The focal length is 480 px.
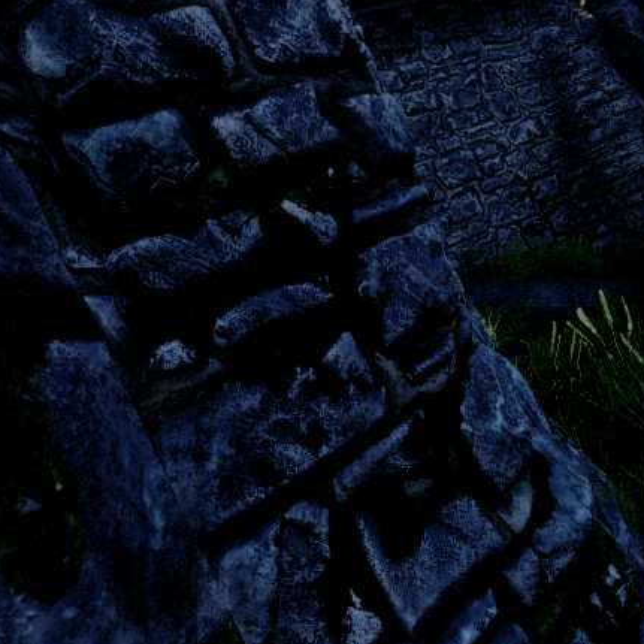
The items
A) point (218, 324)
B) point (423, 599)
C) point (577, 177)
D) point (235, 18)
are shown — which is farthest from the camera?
point (577, 177)

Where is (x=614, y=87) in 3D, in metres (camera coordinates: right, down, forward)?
(7.07, -5.66, 11.80)

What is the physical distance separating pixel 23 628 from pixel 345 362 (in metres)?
1.23

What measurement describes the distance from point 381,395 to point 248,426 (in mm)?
535

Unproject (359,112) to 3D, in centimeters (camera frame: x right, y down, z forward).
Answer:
(16, -91, 208)

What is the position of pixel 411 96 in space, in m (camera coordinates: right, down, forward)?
(2.07, -5.22, 11.15)

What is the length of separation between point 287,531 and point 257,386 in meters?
0.49

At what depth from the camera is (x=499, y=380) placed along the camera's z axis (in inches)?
88.9

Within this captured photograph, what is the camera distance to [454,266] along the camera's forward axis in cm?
1115

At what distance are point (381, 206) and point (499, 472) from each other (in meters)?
1.22

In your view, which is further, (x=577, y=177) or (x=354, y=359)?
(x=577, y=177)

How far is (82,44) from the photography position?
1423mm

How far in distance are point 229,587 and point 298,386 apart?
2.15 ft

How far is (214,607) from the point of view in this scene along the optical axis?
1070 millimetres

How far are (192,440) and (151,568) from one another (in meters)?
0.53

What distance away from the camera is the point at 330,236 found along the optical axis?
6.14ft

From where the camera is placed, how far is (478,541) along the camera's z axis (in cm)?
185

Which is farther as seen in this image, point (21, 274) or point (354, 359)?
point (354, 359)

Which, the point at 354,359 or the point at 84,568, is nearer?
the point at 84,568

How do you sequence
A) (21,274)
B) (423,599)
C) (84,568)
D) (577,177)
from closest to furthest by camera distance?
(84,568), (21,274), (423,599), (577,177)

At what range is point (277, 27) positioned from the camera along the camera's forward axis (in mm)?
1911

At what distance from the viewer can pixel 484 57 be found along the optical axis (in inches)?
464

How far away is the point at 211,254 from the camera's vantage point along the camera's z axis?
1626mm
